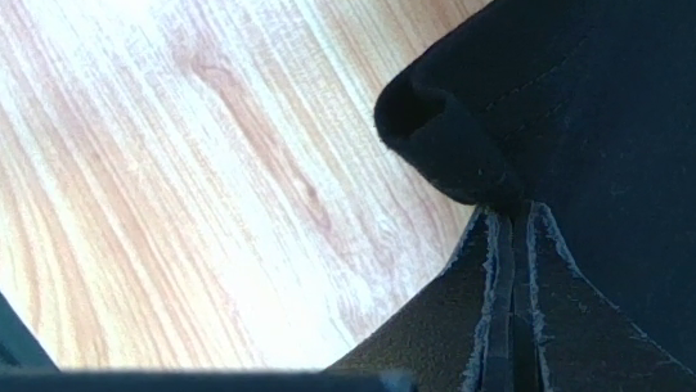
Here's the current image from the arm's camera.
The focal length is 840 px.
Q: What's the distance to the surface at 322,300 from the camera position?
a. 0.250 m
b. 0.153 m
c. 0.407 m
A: a
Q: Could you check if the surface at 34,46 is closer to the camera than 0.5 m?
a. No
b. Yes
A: b
